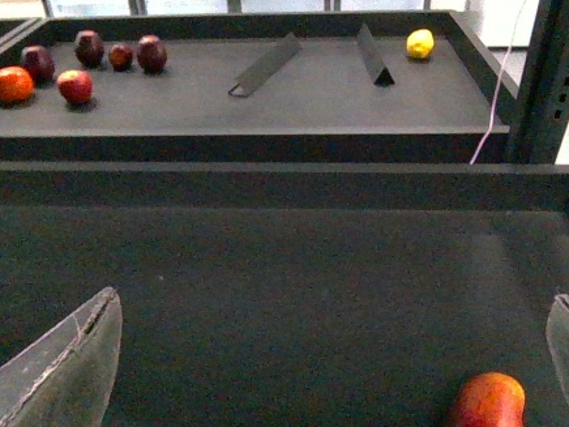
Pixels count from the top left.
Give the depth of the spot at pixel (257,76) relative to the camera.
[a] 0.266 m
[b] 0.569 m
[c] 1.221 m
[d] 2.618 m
[c] 1.221 m
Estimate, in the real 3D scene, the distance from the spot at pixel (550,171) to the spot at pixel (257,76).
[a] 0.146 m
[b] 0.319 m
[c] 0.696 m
[c] 0.696 m
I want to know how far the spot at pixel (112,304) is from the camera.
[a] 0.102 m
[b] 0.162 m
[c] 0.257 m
[a] 0.102 m
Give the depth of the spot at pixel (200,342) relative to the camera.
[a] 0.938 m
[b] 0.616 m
[b] 0.616 m
